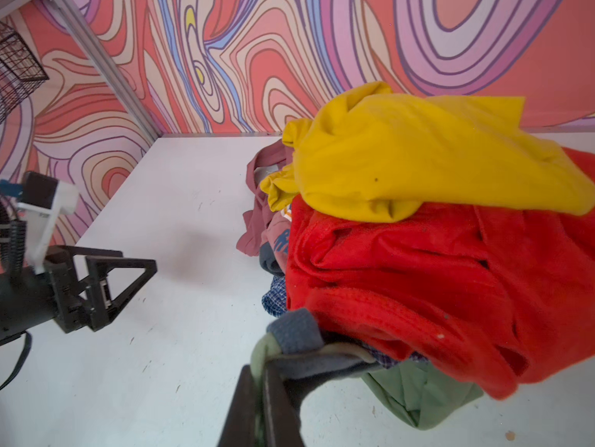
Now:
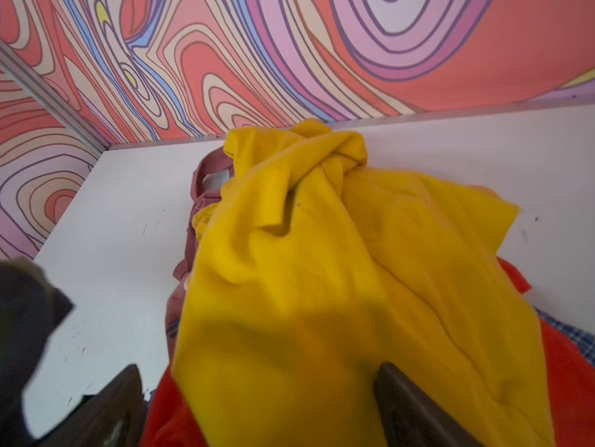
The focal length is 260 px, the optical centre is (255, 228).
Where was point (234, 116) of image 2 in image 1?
[287, 117]
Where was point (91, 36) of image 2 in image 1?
[174, 35]
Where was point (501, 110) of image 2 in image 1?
[534, 131]
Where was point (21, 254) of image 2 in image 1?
[79, 221]
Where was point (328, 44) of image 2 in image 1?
[386, 61]
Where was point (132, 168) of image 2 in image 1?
[186, 154]
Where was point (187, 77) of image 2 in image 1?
[252, 78]
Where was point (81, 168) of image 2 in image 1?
[135, 151]
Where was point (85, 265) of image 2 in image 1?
[143, 232]
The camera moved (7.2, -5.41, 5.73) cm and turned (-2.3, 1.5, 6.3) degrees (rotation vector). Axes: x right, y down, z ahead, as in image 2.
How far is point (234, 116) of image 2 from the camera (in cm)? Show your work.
In image 1: (287, 117)
Lens distortion: small, but non-square pixels can throw off triangulation
Depth by eye ≈ 52.0 cm
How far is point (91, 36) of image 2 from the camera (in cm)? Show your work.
In image 1: (174, 35)
Lens distortion: small, but non-square pixels can throw off triangulation
Depth by eye ≈ 47.5 cm
